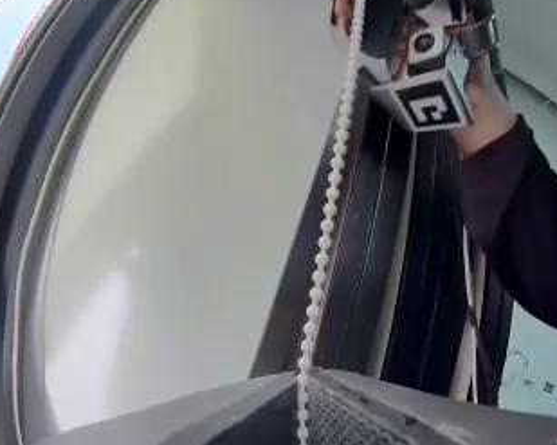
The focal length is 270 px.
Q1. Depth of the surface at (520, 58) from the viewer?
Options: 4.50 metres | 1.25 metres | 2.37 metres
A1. 1.25 metres

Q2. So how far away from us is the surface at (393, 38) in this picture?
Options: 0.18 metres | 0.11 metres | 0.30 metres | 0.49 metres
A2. 0.18 metres

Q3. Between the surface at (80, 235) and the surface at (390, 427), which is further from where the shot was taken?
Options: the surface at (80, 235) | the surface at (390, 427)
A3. the surface at (80, 235)

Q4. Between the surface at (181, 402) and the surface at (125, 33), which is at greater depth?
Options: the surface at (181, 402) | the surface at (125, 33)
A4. the surface at (125, 33)

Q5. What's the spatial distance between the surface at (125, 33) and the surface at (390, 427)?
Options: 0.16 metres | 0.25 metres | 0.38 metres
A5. 0.38 metres

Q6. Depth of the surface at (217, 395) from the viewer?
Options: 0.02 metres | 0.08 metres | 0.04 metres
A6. 0.08 metres

